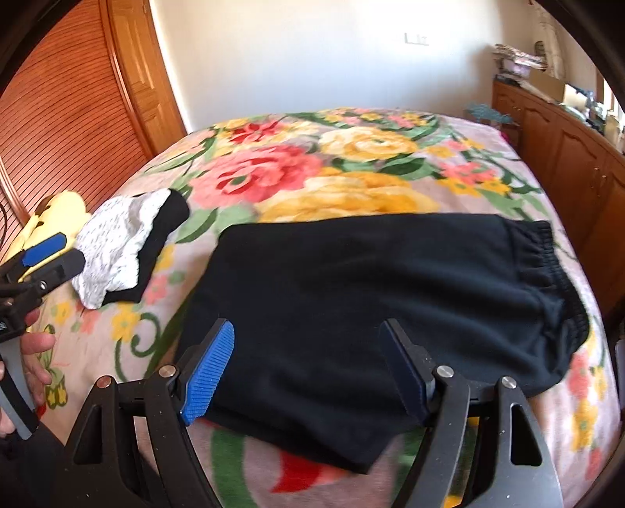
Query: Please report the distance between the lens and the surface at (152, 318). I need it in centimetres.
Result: Around 33.5 centimeters.
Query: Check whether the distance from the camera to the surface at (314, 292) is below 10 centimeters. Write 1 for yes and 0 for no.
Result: 0
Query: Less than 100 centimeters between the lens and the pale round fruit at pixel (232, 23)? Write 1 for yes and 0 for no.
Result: I can't see the pale round fruit here.
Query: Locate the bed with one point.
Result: (352, 176)
